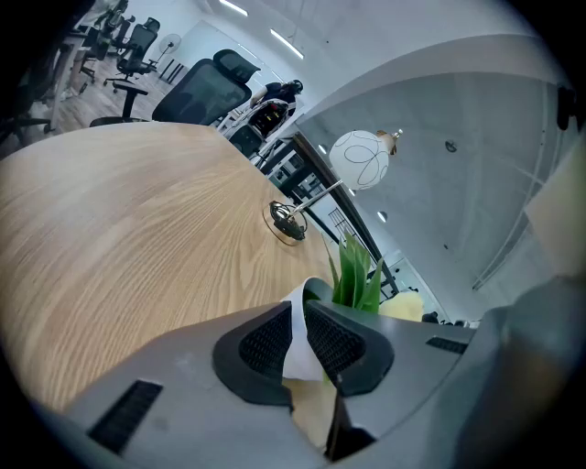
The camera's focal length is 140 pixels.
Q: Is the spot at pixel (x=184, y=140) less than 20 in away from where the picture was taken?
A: yes
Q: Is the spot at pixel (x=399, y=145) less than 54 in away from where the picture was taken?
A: no
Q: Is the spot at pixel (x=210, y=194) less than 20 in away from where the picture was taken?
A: yes
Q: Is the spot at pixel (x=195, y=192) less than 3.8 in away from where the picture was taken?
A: no
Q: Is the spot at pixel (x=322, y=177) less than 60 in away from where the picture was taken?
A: yes
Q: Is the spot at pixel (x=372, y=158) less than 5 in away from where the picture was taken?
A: no
